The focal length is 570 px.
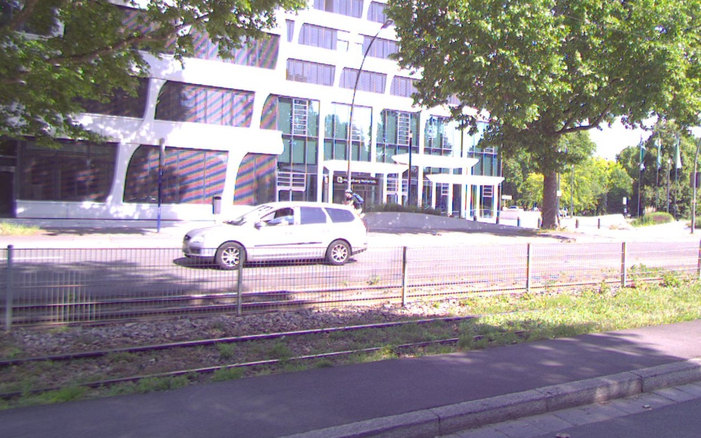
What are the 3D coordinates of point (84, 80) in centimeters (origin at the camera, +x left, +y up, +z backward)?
(851, 433, -1936)

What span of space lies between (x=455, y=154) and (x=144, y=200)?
95.6ft

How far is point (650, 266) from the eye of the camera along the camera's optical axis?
1344 centimetres

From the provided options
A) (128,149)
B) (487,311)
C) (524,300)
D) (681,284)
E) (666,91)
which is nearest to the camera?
(487,311)

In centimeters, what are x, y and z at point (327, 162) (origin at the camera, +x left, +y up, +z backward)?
(202, 501, -5305)

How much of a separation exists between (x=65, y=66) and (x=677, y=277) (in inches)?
706

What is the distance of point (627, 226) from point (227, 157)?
26.0 m

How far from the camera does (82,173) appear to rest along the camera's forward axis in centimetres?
3136

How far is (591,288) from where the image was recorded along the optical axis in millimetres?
9737

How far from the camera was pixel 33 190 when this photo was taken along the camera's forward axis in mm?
30479

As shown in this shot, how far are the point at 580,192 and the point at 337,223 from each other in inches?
2524

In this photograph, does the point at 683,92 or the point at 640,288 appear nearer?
the point at 640,288

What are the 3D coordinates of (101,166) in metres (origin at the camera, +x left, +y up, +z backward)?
(15.77, 3.22, -38.26)

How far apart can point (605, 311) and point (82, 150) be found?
29598mm

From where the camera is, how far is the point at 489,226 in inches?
1184

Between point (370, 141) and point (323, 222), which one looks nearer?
point (323, 222)

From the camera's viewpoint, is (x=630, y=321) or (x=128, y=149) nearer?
(x=630, y=321)

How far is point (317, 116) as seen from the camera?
56.5 meters

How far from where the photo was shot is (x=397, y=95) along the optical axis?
6007 cm

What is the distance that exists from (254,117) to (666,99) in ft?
73.3

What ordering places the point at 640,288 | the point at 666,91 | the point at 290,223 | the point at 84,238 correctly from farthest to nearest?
the point at 666,91 → the point at 84,238 → the point at 290,223 → the point at 640,288

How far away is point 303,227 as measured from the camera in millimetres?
13808

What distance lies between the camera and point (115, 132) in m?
31.6
